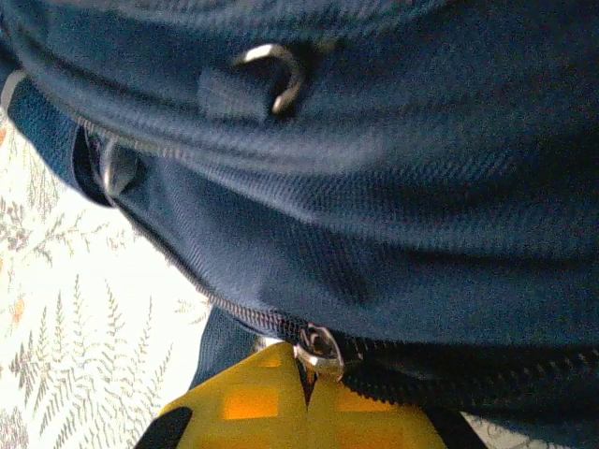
Need depth of point (407,429) from the camera. Answer in centimetres. Answer in JSON.
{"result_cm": 5.8}
camera to point (311,403) distance pls
Answer in centimetres. Answer in JSON.
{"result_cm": 6.4}
For point (390,411) and point (491,436), whose distance to the camera is larger? Answer in JSON.
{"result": "point (491,436)"}
Depth estimate for point (404,254), please. Answer in centimetres. Answer in JSON.
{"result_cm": 6.8}
